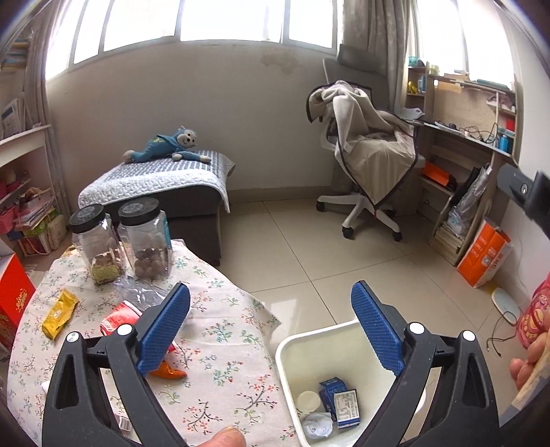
The distance from the camera to the white trash bin at <292, 347> is 316 mm.
The distance from the camera to the red carton at <119, 318> is 264 mm.
The distance from the camera to the orange wrapper at <168, 372> is 225 mm.
The distance from the camera to the office chair at <359, 207> is 1132 mm.
The distance from the camera to the blue plush toy at <168, 148> is 832 mm.
The distance from the camera to the floral tablecloth at <220, 361> is 273 mm.
The camera's distance to the point at <433, 245> comes out to 1012 mm.
